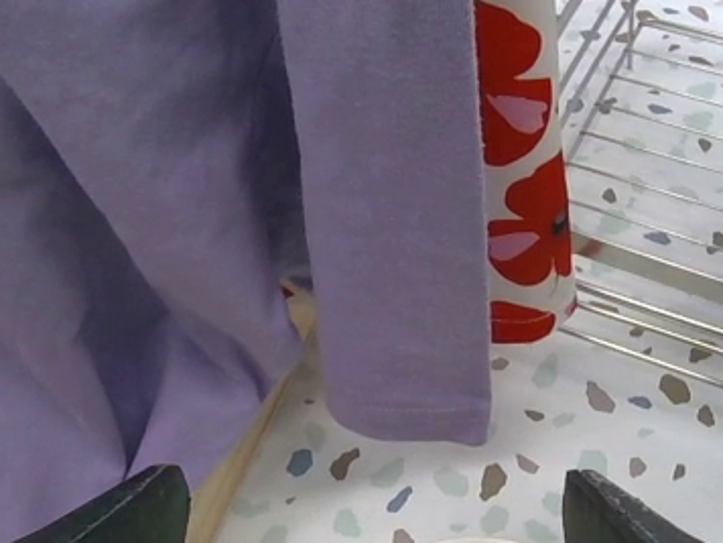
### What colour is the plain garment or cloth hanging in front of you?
Light purple

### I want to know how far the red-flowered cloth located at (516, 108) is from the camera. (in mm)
around 252 millimetres

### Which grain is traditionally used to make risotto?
Short-grain rice, such as arborio

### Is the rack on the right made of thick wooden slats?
No, the rack on the right is made of thin metal wires.

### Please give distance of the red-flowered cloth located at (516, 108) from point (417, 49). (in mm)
around 96 millimetres

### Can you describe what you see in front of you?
Plain fabric hangs across the left and middle of the view, with a piece of flower-patterned fabric beside it. A wire rack is on the right, and everything is above a pale surface with a speckled, terrazzo-like pattern. Two dark gripper tips show at the bottom edge.

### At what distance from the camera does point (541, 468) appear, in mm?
around 379 millimetres

